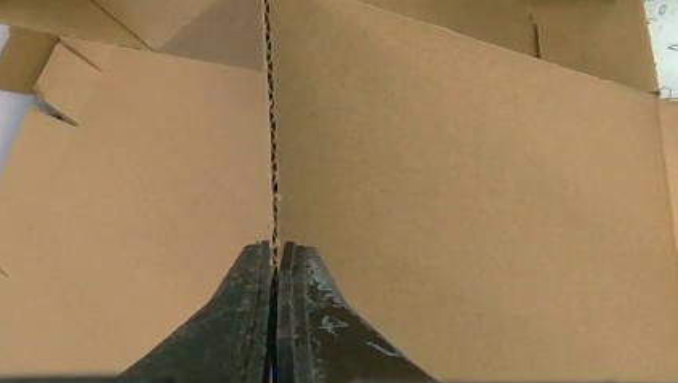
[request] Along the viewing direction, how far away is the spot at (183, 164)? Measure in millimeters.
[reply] 558 mm from the camera.
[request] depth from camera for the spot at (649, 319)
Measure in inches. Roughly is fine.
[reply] About 12 in from the camera.
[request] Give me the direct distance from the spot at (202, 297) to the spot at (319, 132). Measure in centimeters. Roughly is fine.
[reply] Roughly 38 cm.
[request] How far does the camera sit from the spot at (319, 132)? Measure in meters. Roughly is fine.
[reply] The depth is 0.19 m.
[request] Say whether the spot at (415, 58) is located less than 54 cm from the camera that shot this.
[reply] Yes.
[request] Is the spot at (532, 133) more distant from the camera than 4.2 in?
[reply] Yes.
